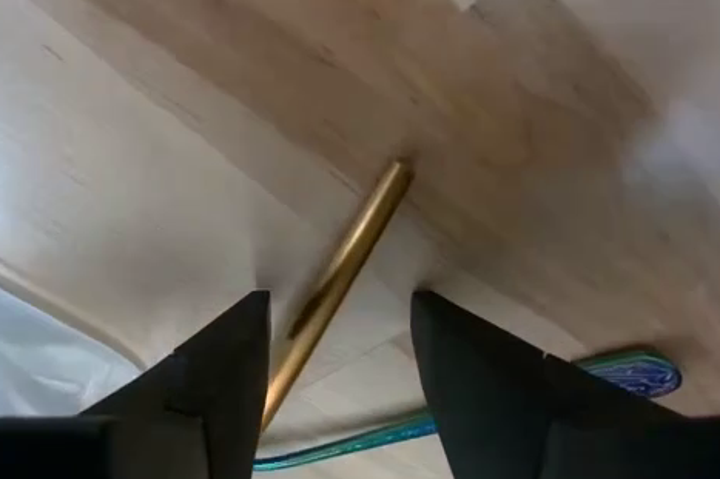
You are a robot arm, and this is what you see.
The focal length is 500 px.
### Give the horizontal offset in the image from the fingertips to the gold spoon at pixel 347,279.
0.1 cm to the left

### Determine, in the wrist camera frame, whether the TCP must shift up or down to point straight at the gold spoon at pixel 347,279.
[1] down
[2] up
2

